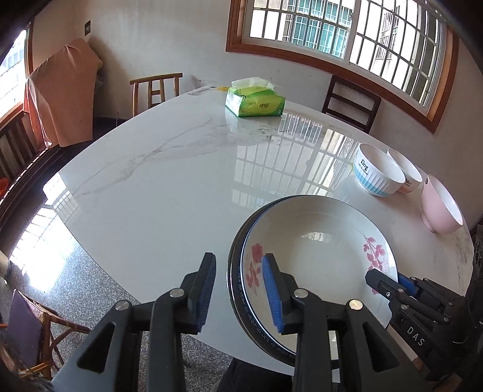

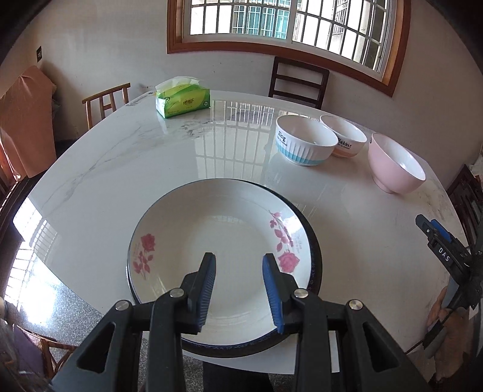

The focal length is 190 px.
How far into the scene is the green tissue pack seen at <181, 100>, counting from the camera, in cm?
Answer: 38.0 cm
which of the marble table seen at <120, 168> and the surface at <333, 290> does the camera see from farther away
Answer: the marble table seen at <120, 168>
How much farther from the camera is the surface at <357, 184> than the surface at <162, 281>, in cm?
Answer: 14.1 cm
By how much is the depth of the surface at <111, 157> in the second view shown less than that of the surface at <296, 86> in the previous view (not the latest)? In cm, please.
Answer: 60.9 cm
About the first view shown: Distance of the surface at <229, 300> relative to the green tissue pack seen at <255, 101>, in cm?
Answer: 40.8 cm
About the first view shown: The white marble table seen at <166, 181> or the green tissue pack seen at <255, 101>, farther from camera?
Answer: the green tissue pack
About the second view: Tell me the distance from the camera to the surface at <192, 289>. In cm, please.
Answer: 8.1 cm
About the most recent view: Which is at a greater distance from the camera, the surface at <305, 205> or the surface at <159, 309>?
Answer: the surface at <305, 205>
